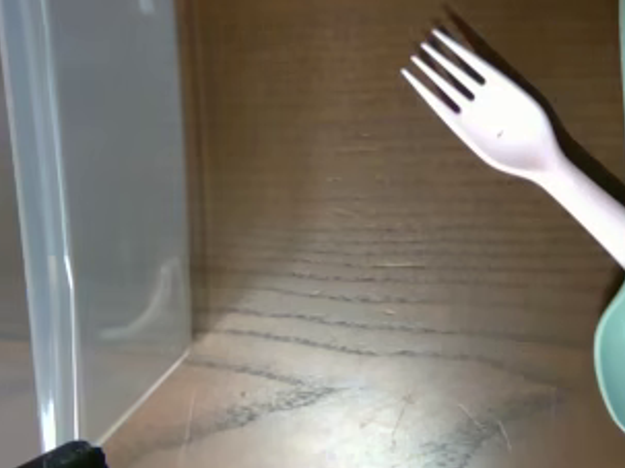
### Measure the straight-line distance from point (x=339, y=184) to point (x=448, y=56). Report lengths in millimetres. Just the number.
58

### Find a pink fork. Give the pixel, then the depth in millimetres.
(x=485, y=112), 218 mm

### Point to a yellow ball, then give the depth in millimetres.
Not in frame

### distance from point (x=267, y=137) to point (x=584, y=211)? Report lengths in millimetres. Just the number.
113

